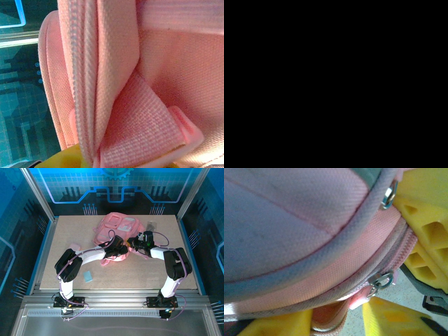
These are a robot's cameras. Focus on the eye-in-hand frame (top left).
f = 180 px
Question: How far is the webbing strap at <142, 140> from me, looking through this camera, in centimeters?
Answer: ~6.4 cm.

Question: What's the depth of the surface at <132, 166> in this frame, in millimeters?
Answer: ~62 mm.

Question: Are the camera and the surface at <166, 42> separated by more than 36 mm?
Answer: Yes.

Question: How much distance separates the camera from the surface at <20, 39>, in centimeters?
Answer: ~71.3 cm.

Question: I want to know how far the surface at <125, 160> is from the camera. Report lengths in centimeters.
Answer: ~6.2 cm.

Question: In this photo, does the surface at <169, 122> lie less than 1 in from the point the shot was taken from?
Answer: No.

